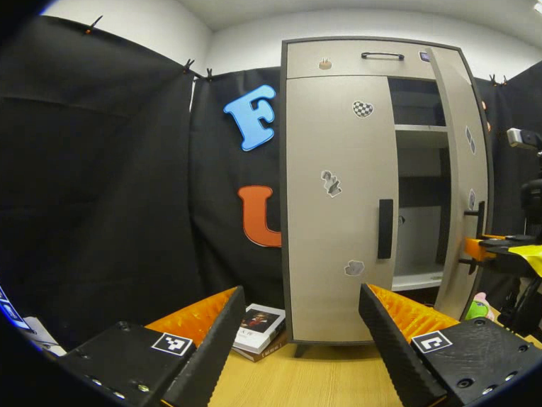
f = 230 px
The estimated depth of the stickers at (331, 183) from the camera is 35.7 cm.
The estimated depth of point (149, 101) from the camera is 71.7 cm.
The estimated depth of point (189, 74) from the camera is 86.5 cm.
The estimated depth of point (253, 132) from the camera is 82.0 cm.
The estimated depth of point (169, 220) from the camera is 83.3 cm.
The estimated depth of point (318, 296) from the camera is 37.5 cm.
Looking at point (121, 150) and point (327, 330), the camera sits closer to point (327, 330).
